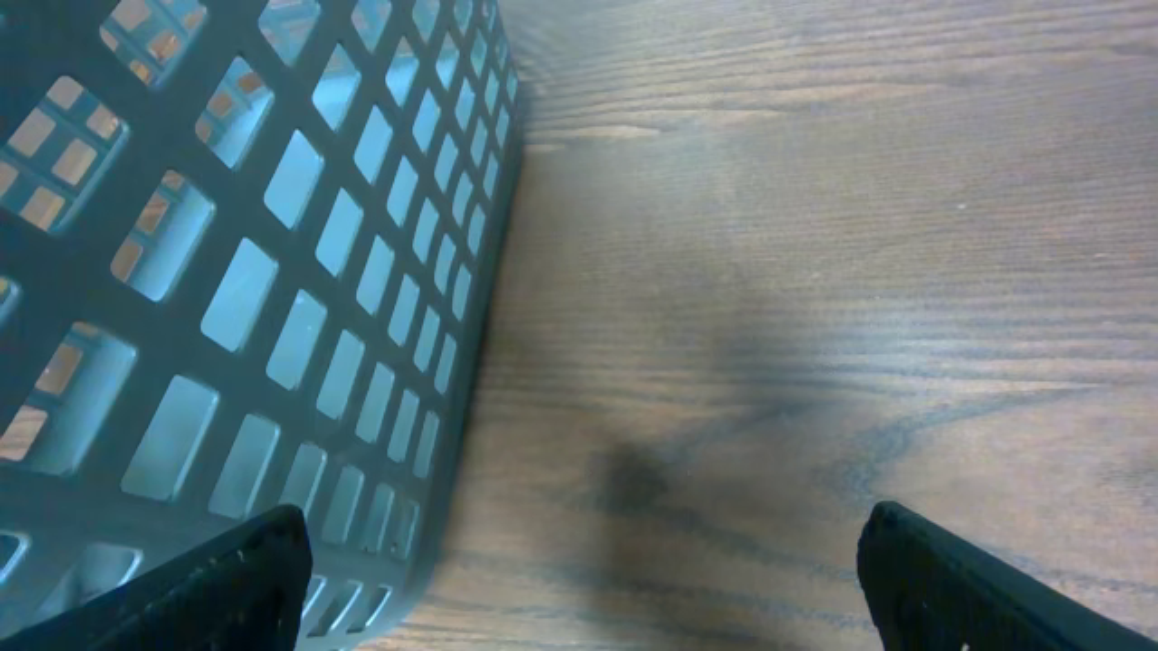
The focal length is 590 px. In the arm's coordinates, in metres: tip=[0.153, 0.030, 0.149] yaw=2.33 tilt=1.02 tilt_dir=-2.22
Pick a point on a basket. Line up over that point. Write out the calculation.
Basket: pixel (259, 154)
Where the gripper would land: (677, 618)
Offset right in the picture ≈ -0.073 m
Offset up in the picture ≈ 0.084 m
Picture right, in the arm's axes = (cos(yaw), sin(yaw)) = (cos(2.33), sin(2.33)) = (-0.688, 0.725)
Picture up, in the arm's axes = (-sin(yaw), cos(yaw)) = (-0.725, -0.688)
Move = offset right * picture right + offset up * picture up = -0.073 * (-0.688, 0.725) + 0.084 * (-0.725, -0.688) = (-0.011, -0.111) m
Target = tip + move = (0.153, 0.030) + (-0.011, -0.111) = (0.142, -0.081) m
Length of the move = sqrt((-0.011)^2 + (-0.111)^2) = 0.112 m
Lined up already (within 0.02 m)? 0.112 >= 0.02, so no
